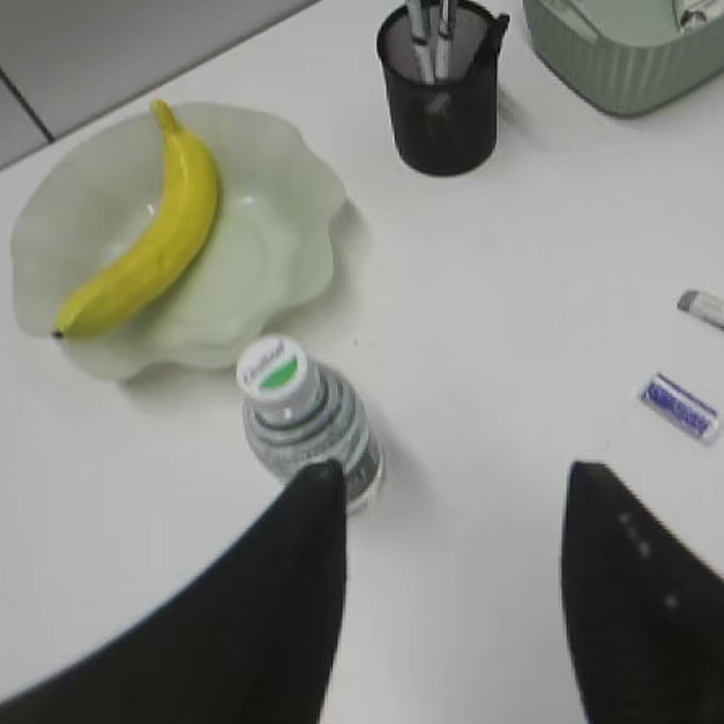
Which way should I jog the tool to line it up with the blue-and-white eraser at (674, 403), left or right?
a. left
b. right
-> b
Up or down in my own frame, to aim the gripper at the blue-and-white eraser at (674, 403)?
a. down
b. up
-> a
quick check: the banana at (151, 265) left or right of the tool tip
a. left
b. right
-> a
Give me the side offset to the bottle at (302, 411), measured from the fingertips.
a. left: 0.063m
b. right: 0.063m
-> a
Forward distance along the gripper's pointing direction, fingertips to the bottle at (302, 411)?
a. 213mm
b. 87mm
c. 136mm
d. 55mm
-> a
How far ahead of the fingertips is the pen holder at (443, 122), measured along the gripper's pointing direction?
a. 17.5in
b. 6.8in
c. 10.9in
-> a
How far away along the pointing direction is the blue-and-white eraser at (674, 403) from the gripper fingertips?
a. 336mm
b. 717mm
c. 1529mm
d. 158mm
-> a
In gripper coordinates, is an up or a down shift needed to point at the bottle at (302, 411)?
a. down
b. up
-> a
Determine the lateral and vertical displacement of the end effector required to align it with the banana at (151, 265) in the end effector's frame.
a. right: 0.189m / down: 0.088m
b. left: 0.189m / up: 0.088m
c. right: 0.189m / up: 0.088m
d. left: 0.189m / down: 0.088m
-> d
